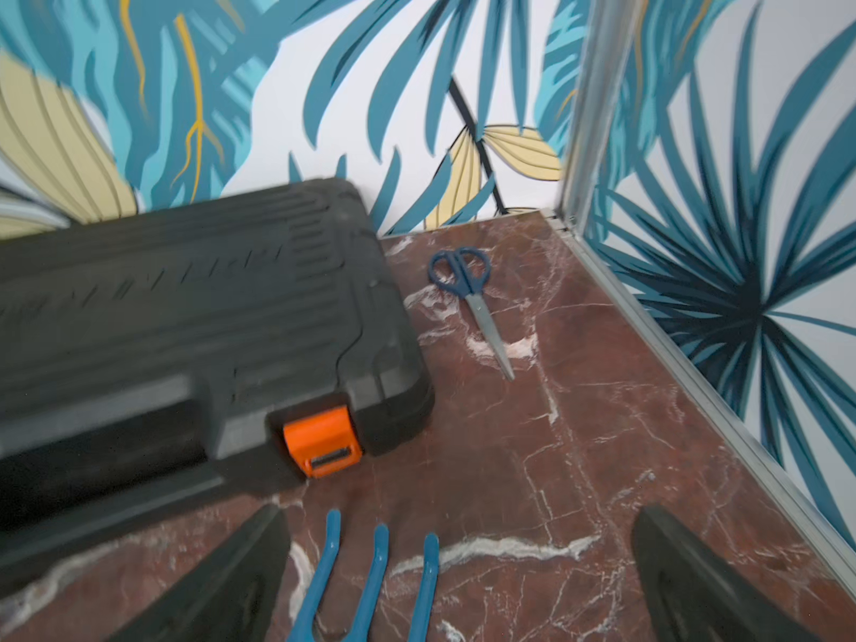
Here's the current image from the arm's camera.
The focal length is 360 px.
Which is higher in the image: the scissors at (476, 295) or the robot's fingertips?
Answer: the scissors at (476, 295)
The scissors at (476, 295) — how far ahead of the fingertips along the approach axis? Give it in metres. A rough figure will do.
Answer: 0.27
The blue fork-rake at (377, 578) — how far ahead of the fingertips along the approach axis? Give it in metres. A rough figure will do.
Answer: 0.06
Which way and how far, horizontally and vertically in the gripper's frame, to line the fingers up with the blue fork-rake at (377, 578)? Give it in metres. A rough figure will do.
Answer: 0.05 to the left / 0.14 down
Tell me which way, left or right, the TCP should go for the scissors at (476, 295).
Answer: right
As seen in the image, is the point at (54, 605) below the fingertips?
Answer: yes
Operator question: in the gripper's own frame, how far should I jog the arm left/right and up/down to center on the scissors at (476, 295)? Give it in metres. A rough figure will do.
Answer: 0.02 to the right / 0.06 down
